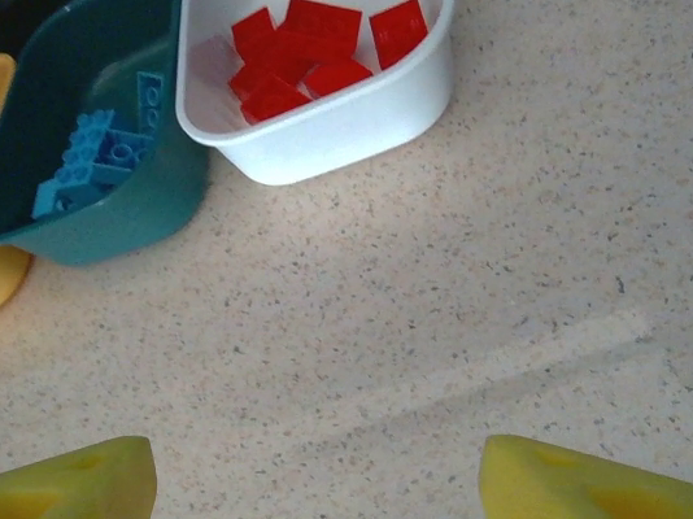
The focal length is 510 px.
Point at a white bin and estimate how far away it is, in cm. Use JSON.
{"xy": [376, 114], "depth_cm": 26.3}
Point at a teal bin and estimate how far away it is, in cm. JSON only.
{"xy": [82, 60], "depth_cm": 45.3}
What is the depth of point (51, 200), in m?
0.364
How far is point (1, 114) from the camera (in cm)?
38.4
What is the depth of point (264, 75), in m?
0.341
